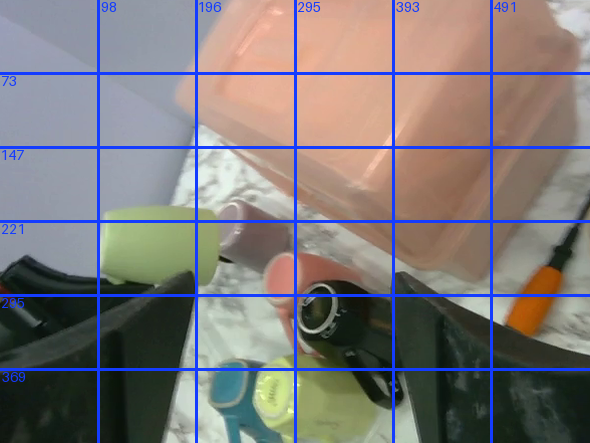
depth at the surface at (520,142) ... 28.6 cm
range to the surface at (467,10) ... 23.8 cm
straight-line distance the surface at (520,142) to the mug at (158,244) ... 31.6 cm
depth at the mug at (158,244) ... 36.9 cm
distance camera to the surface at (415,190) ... 26.9 cm
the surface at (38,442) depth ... 6.6 cm
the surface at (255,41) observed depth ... 42.9 cm
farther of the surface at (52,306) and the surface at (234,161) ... the surface at (234,161)
